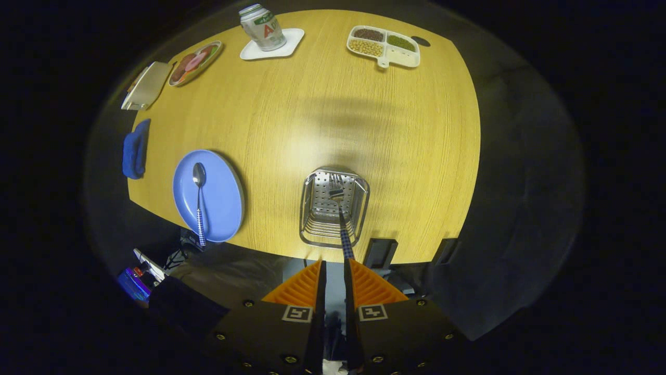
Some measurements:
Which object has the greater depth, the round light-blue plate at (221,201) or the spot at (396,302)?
the round light-blue plate at (221,201)

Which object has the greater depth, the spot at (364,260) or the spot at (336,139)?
the spot at (364,260)

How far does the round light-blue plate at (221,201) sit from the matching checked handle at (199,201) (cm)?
6.8 centimetres

